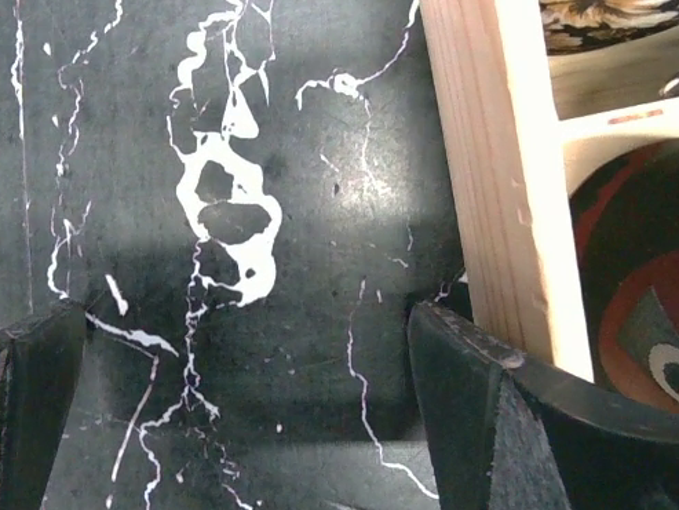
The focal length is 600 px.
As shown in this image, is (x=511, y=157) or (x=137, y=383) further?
(x=137, y=383)

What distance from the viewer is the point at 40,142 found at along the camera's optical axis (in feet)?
0.460

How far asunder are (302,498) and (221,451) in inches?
1.00

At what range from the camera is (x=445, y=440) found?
123mm

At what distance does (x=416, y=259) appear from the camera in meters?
0.155

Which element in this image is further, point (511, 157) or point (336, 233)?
point (336, 233)

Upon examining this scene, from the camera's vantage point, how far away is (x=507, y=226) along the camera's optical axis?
119mm

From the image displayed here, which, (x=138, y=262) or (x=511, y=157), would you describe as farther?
(x=138, y=262)

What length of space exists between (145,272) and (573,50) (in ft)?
0.379

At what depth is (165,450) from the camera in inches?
6.12

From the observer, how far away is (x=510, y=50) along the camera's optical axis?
0.102m

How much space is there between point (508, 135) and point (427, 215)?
0.047 metres

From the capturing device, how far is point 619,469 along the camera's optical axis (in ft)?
0.215

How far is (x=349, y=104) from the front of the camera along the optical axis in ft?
0.483

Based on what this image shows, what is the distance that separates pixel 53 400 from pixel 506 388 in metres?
0.091

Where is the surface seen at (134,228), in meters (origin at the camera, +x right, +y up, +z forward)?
(-0.052, 0.007, 0.146)

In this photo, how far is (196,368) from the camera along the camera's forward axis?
0.502 ft

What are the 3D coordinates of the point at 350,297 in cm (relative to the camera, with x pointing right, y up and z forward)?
(0.2, -1.1, 15.5)

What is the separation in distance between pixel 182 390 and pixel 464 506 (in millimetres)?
76

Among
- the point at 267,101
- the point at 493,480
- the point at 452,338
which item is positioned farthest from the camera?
the point at 267,101

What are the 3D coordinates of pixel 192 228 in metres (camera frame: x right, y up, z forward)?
(-0.037, 0.007, 0.148)

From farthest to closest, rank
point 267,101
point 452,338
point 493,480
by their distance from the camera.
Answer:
point 267,101 > point 452,338 > point 493,480

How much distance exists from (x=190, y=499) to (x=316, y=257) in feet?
0.242
